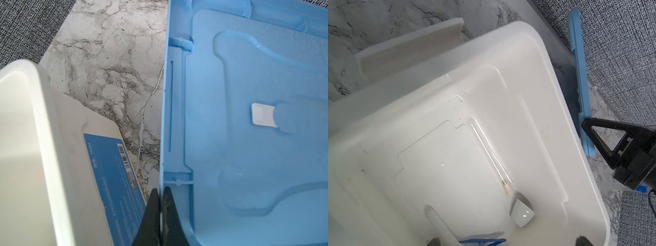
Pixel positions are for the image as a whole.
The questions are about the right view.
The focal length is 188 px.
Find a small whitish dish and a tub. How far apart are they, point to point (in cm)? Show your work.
Small whitish dish: at (522, 215), depth ~ 37.6 cm
Tub: at (449, 153), depth ~ 31.4 cm
Gap in the image plane ~ 17.4 cm
Depth gap = 37.6 - 31.4 = 6.2 cm
Straight-line distance = sqrt(gap in the image plane**2 + depth gap**2) = sqrt(17.4**2 + 6.2**2) = 18.5 cm
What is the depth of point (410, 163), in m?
0.28
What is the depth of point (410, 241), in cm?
27.2
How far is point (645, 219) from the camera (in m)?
0.77
